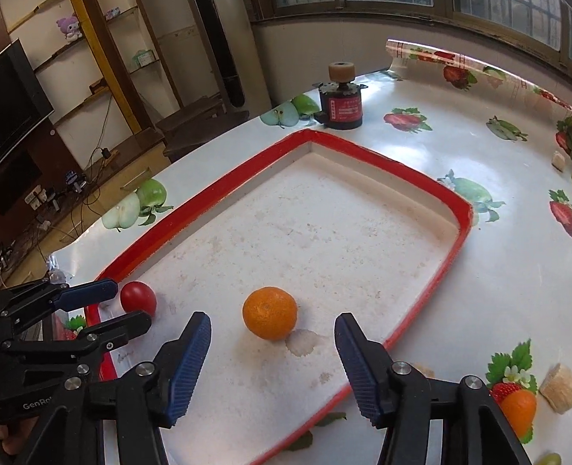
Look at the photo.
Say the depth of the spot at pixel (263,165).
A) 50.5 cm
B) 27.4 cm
B
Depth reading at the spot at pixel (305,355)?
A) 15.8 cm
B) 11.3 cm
A
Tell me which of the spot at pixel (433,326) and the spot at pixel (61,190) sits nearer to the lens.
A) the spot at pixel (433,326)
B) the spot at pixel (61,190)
A
